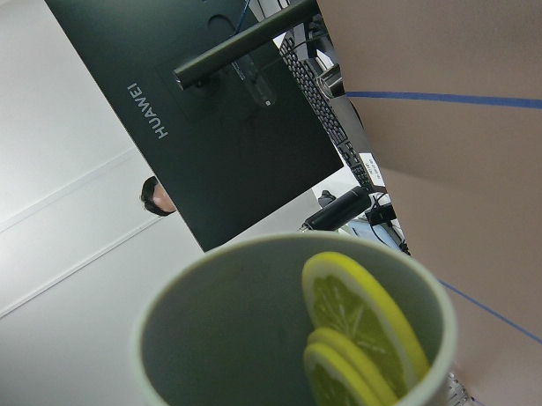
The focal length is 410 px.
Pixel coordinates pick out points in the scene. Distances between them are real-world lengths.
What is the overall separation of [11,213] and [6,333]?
703 millimetres

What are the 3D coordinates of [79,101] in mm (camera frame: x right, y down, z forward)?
(-1066, -565, 2256)

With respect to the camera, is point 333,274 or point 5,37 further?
point 5,37

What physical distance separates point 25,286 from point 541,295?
2.52 m

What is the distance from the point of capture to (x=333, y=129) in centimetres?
101.3

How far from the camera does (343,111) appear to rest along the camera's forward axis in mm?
819

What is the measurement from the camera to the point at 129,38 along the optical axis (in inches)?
28.34

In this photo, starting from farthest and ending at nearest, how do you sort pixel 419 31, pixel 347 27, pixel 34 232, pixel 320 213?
1. pixel 34 232
2. pixel 320 213
3. pixel 347 27
4. pixel 419 31

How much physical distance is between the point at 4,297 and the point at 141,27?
2.18m

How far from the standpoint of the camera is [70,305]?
2408 millimetres

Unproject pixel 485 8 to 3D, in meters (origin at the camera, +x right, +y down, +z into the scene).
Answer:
(0.204, -0.186, 0.387)

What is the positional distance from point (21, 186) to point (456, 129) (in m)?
2.35

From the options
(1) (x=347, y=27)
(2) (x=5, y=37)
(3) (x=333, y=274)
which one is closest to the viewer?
(3) (x=333, y=274)

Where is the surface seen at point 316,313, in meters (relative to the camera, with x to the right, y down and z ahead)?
(0.016, 0.039, 0.144)

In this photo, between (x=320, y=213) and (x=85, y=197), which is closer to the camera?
(x=320, y=213)

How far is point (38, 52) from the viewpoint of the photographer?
2.15 m

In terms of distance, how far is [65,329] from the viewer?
2.42m

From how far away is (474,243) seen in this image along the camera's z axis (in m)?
0.62

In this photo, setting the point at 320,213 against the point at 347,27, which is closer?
the point at 347,27

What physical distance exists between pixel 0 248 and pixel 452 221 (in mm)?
2408

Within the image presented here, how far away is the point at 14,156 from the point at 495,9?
2.42m

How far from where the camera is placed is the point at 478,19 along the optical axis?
0.40m

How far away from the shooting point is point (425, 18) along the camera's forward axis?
0.46m
